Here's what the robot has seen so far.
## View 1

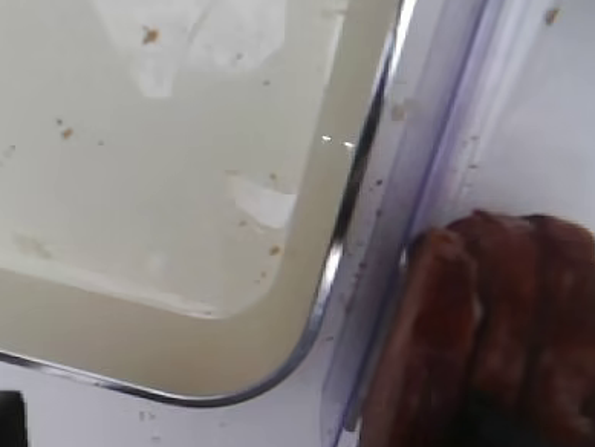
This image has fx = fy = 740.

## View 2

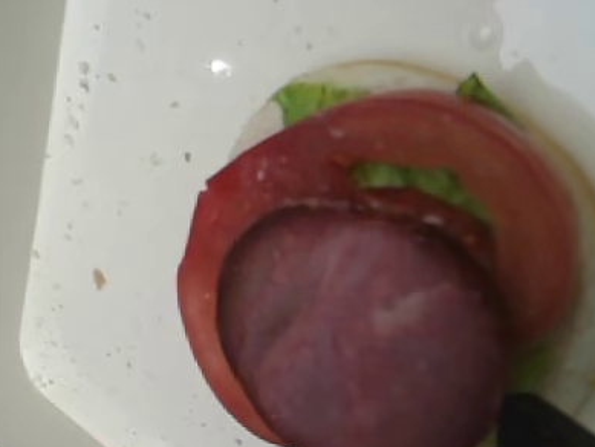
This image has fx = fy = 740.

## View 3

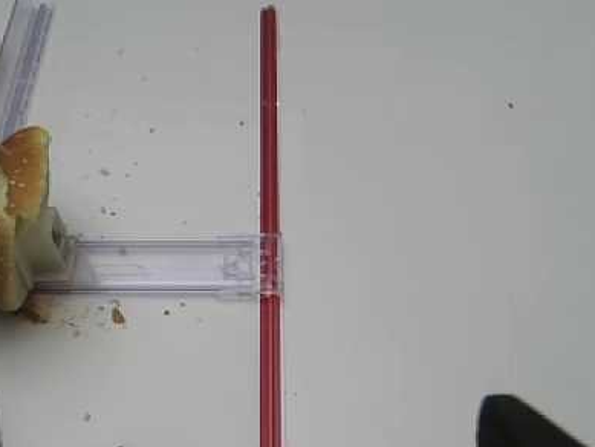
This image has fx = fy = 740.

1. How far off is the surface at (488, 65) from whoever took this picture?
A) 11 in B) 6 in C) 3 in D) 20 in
D
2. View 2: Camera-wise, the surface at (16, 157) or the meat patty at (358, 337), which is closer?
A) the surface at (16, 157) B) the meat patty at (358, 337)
B
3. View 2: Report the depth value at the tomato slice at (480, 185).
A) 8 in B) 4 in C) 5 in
C
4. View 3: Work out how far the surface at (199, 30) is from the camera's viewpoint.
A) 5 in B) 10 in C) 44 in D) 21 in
D
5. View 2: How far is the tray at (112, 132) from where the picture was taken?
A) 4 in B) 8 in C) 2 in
B
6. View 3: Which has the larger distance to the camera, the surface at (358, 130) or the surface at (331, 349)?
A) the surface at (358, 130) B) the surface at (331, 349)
A
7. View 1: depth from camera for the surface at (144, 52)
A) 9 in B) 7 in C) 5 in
B
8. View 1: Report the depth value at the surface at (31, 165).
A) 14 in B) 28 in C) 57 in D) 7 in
D
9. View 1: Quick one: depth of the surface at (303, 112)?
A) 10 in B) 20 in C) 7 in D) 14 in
C
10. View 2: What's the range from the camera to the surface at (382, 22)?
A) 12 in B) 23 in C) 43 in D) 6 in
D
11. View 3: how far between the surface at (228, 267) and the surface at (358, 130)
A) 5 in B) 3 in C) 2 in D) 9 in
A
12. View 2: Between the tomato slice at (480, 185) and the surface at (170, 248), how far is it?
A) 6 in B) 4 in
B
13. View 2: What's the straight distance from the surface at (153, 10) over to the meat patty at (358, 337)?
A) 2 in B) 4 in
B
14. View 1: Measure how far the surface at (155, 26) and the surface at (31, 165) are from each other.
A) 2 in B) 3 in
A
